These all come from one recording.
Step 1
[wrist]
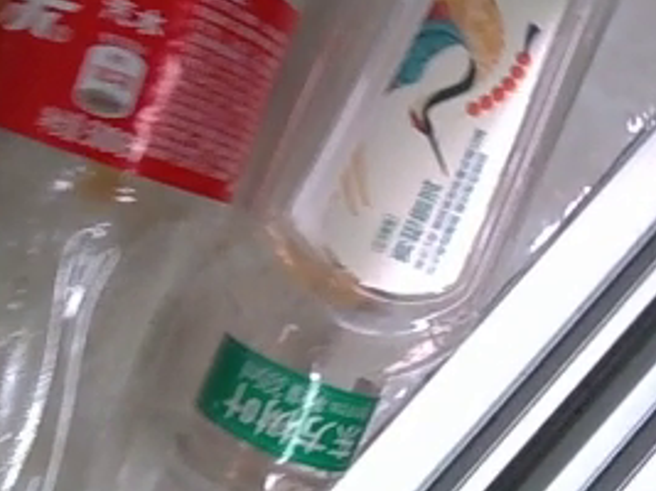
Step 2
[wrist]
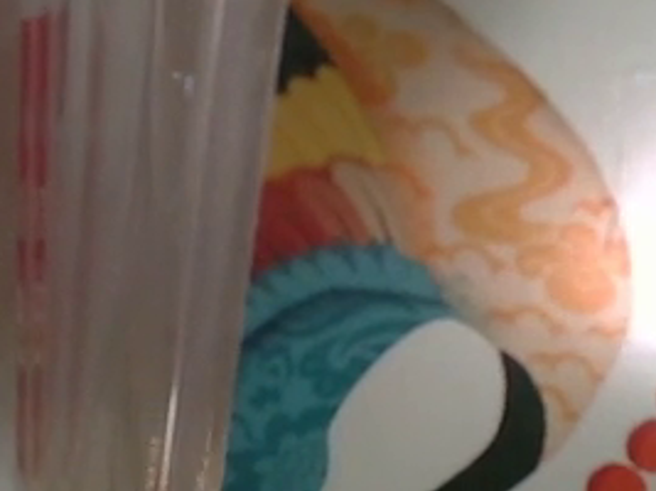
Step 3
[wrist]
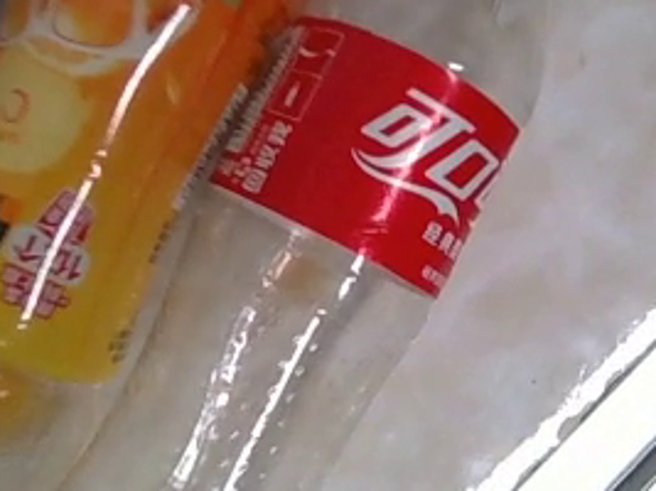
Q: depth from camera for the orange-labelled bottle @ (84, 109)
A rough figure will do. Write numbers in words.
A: eight inches
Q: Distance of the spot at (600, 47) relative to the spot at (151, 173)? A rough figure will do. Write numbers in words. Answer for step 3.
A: five inches
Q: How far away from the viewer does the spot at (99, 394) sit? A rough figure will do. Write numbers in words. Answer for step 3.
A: ten inches
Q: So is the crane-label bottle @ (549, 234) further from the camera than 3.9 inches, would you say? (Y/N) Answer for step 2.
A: N
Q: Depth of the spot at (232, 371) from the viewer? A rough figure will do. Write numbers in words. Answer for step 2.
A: three inches
